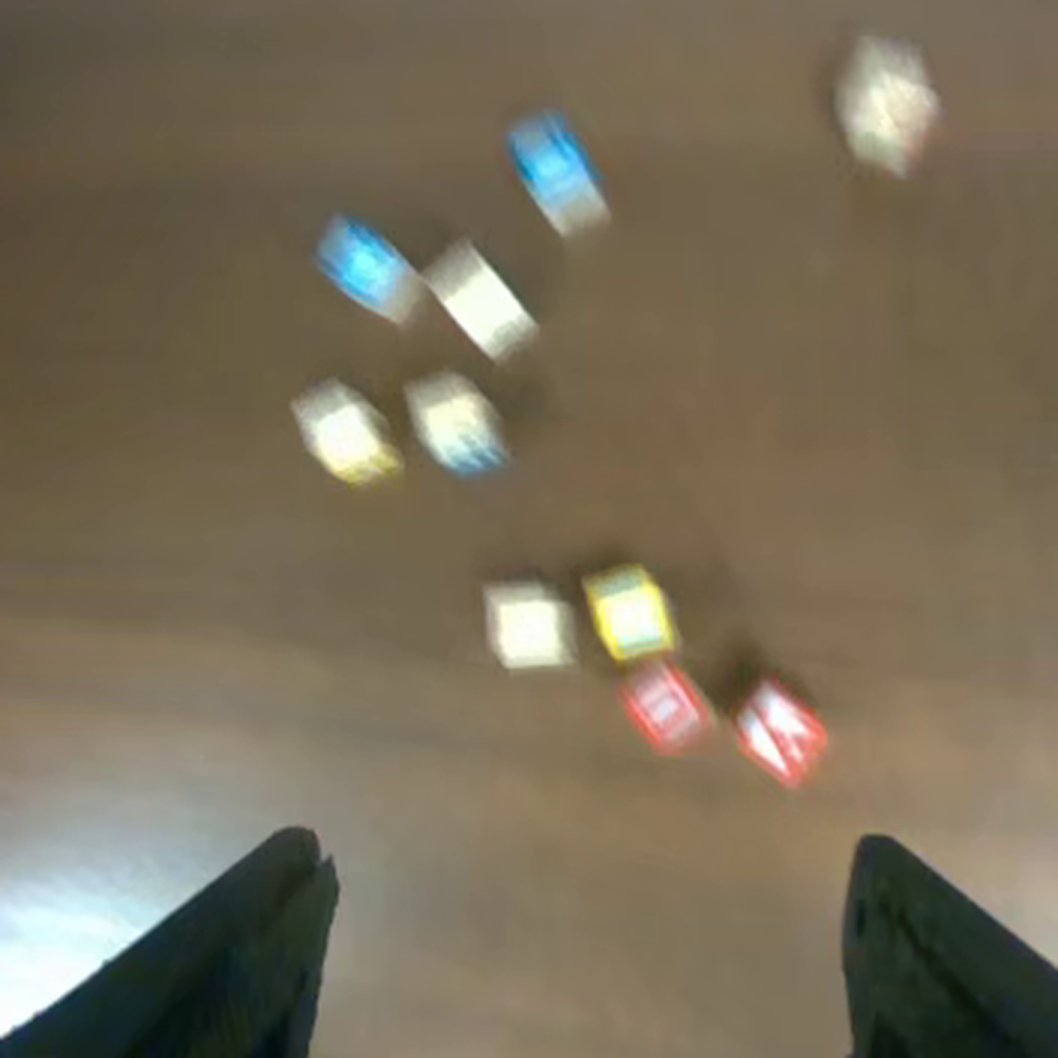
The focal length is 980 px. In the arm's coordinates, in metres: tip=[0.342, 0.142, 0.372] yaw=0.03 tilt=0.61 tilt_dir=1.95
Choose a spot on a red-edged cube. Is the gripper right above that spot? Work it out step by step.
Red-edged cube: at (783, 735)
Going straight down, the gripper lands at: (766, 708)
Error right in the image: about 0.008 m
Error up in the image: about -0.012 m
Image right, in the arm's axes = (cos(yaw), sin(yaw)) = (cos(0.03), sin(0.03)) = (1.000, 0.030)
Image up, in the arm's axes = (-sin(yaw), cos(yaw)) = (-0.030, 1.000)
Move = error right * image right + error up * image up = 0.008 * (1.000, 0.030) + (-0.012) * (-0.030, 1.000) = (0.008, -0.012) m
Target = tip + move = (0.342, 0.142) + (0.008, -0.012) = (0.350, 0.130) m
Length of the move = sqrt(0.008^2 + (-0.012)^2) = 0.014 m
Lined up (within 0.02 m)? 0.014 < 0.02, so yes
